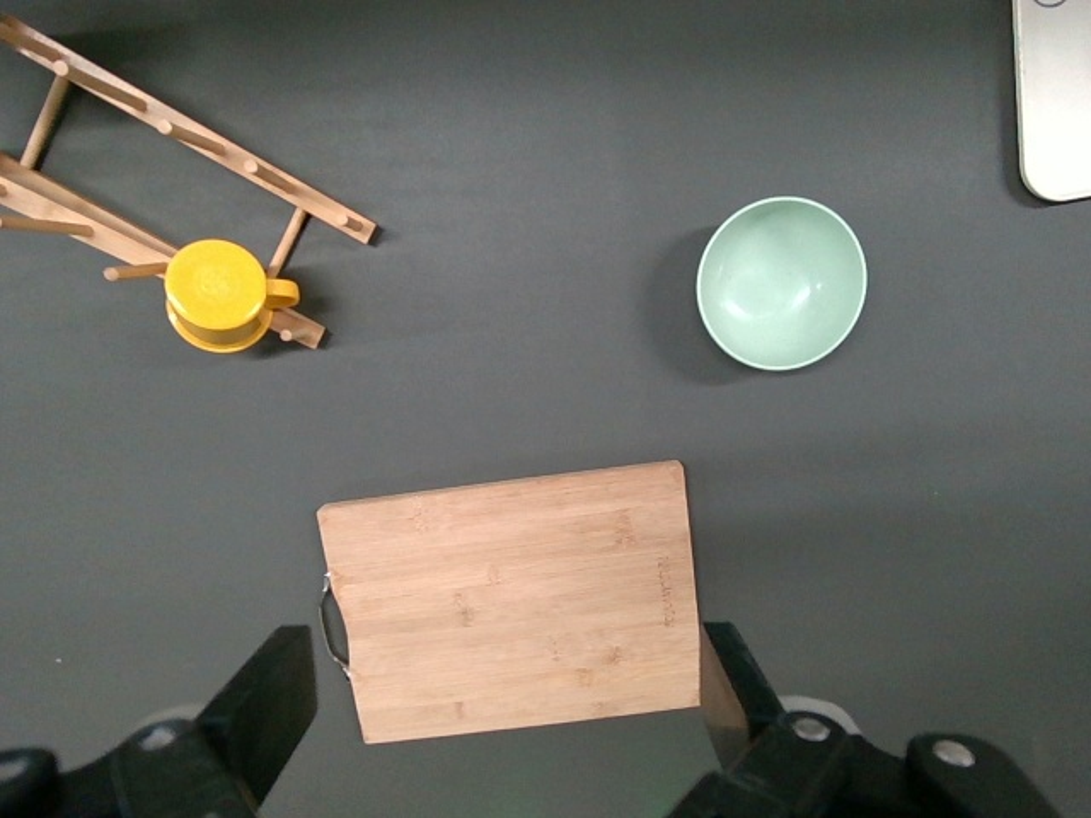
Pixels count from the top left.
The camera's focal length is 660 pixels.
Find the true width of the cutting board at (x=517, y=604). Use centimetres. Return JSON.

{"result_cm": 32}

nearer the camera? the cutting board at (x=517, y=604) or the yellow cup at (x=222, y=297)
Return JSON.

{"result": "yellow cup"}

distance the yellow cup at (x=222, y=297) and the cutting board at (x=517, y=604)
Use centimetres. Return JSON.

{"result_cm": 36}

